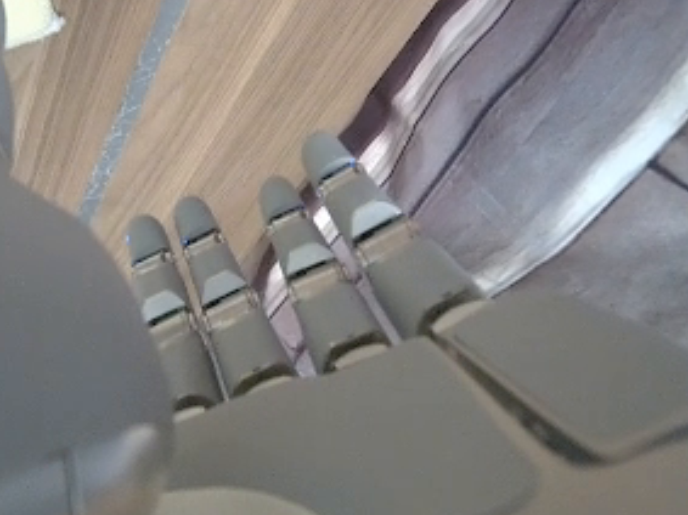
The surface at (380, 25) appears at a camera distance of 19.5 inches.
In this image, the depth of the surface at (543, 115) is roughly 20.1 inches.
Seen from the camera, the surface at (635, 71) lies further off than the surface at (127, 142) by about 3.1 inches.
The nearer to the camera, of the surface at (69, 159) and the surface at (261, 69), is the surface at (69, 159).
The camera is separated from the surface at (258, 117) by 19.1 inches.
